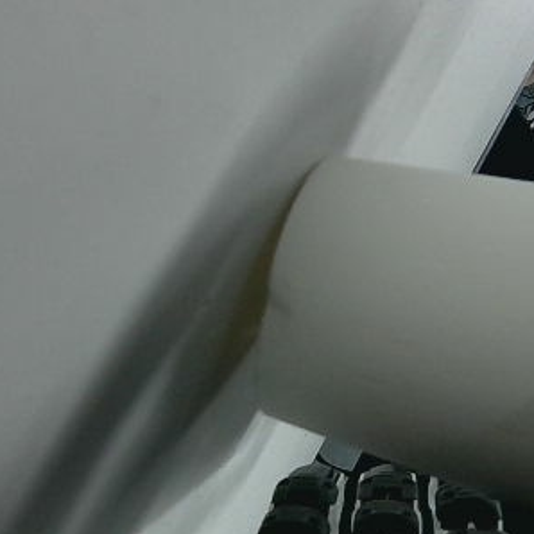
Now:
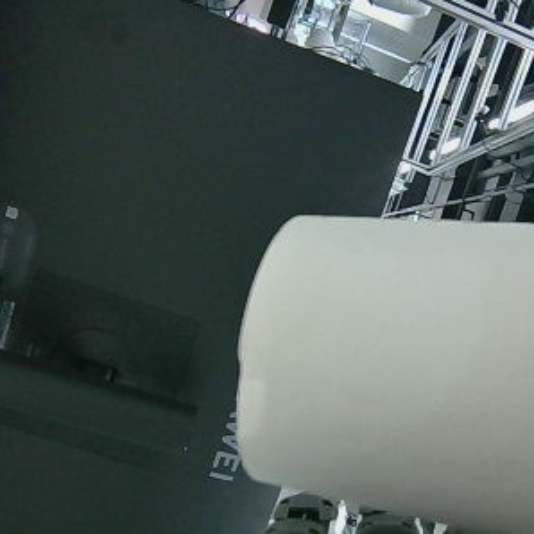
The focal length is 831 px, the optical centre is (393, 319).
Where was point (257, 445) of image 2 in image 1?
moved
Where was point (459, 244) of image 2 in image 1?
moved
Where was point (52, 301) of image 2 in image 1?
out of view
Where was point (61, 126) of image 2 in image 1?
out of view
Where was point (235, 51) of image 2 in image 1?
out of view
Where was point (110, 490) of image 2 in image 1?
out of view
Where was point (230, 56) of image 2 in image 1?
out of view
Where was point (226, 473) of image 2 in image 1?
out of view
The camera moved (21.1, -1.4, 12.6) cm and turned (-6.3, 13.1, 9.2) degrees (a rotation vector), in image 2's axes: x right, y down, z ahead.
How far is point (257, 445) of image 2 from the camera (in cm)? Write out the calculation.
In image 1: it moved, so can't triangulate
Estimated depth ~ 13.5 cm
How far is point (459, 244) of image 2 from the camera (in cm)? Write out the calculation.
In image 1: it moved, so can't triangulate
Estimated depth ~ 13.1 cm
